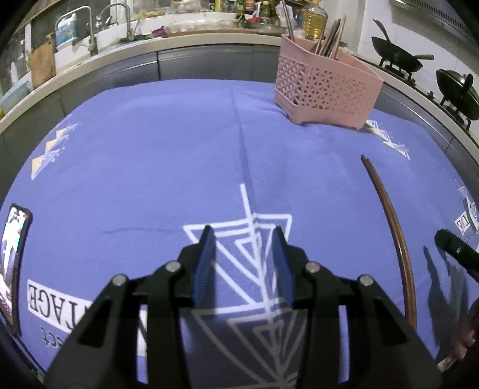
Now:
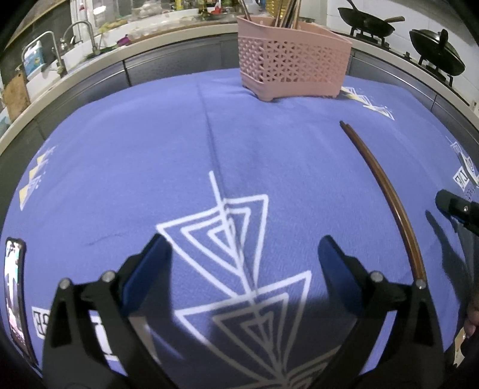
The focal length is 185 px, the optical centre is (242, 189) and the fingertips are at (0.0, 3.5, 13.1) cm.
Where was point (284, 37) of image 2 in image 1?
[324, 66]
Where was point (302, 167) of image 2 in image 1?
[323, 194]
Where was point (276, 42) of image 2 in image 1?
[317, 70]
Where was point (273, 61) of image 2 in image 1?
[311, 87]
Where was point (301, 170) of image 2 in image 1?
[322, 196]
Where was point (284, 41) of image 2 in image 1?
[324, 70]
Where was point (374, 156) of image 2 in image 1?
[386, 192]
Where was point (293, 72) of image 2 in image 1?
[326, 101]
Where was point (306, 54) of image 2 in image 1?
[341, 86]
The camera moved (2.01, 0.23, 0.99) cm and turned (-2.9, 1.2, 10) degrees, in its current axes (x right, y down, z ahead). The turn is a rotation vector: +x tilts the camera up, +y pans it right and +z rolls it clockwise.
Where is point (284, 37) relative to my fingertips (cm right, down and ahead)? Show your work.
Match in image 1: (324, 66)
Lens distortion: too large to triangulate
Estimated depth ≈ 15.8 cm
Right of the camera ≈ 4.9 cm
Down from the camera ≈ -17.8 cm
Offset = (right, down, depth) - fingertips = (4.9, -17.8, 15.8) - (0.0, 3.5, 13.1) = (4.9, -21.3, 2.7) cm
Between the fingers? no
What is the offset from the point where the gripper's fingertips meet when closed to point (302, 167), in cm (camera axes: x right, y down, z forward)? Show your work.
Match in image 1: (323, 194)
Lens distortion: too large to triangulate
Estimated depth ≈ 15.3 cm
Right of the camera ≈ 5.1 cm
Down from the camera ≈ -1.9 cm
Offset = (right, down, depth) - fingertips = (5.1, -1.9, 15.3) - (0.0, 3.5, 13.1) = (5.1, -5.4, 2.2) cm
Between the fingers? no
